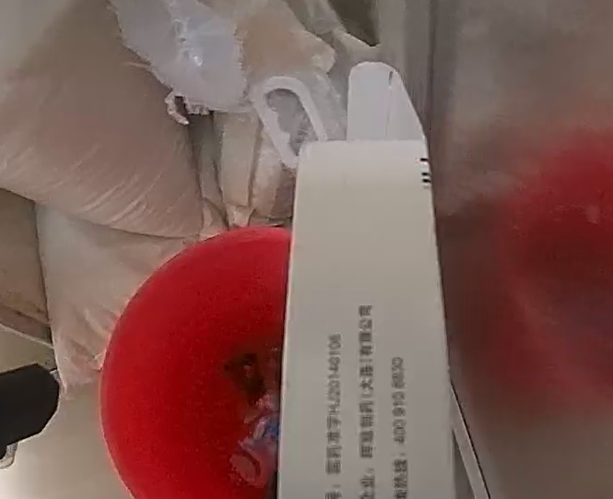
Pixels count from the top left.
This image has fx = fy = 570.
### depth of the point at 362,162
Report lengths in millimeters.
about 105 millimeters

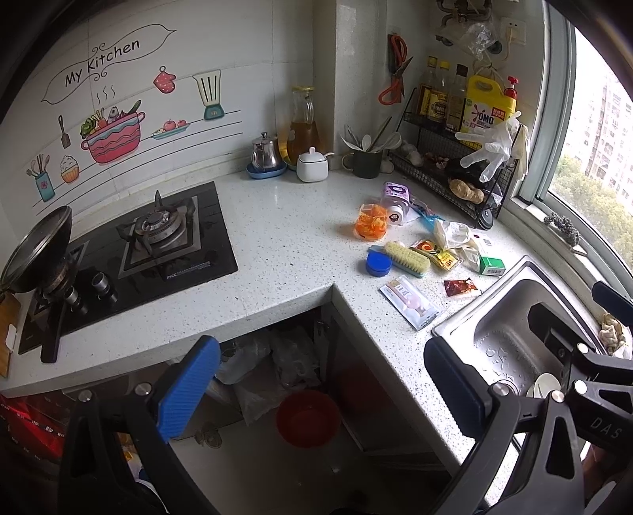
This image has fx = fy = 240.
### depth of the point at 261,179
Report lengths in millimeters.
about 675 millimeters

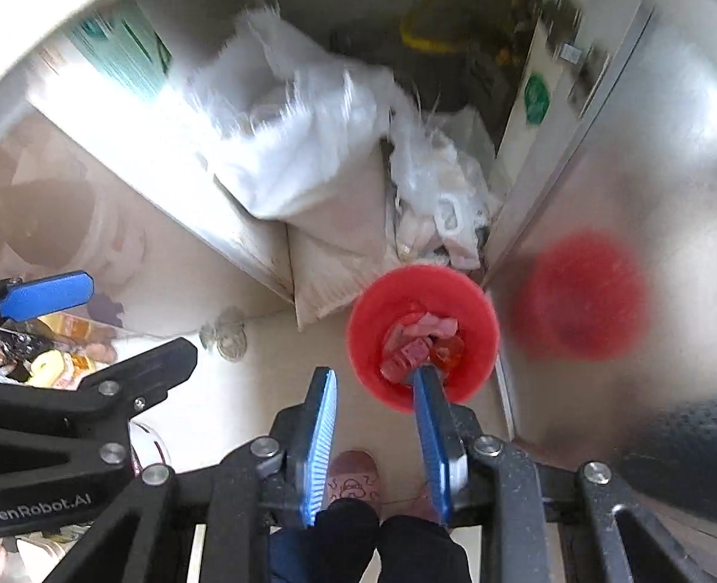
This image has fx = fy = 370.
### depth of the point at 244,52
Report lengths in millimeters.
about 299 millimeters

